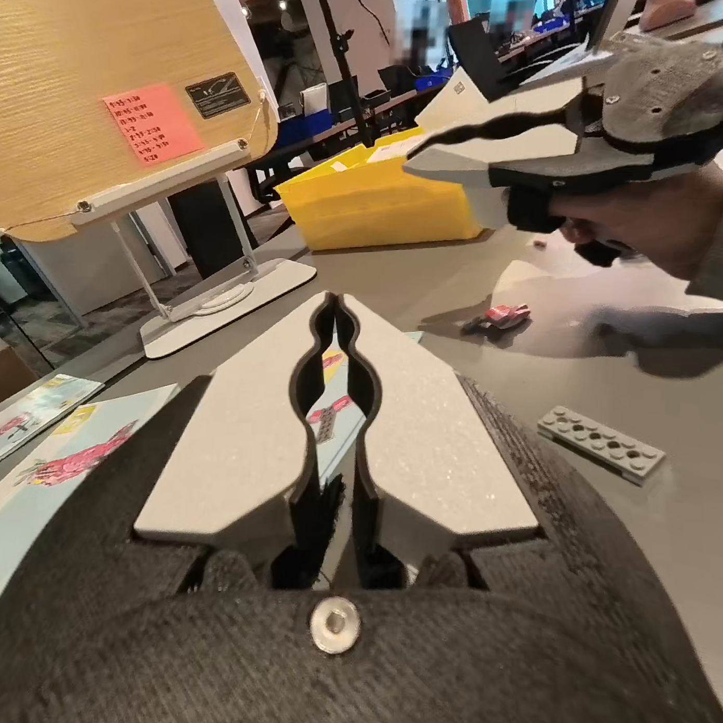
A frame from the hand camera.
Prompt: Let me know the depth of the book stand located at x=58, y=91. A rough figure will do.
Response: 392 mm

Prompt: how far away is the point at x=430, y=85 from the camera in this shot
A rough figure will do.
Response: 3614 mm

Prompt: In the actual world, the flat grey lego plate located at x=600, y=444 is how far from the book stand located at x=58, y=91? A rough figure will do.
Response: 552 mm

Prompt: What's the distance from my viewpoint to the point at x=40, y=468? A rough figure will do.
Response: 332 mm

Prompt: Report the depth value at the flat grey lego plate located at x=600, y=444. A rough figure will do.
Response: 191 mm

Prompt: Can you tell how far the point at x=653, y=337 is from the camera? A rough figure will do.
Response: 246 mm

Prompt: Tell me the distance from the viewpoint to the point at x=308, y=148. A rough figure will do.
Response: 2311 mm

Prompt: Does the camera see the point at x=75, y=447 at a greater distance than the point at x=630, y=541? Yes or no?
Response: yes

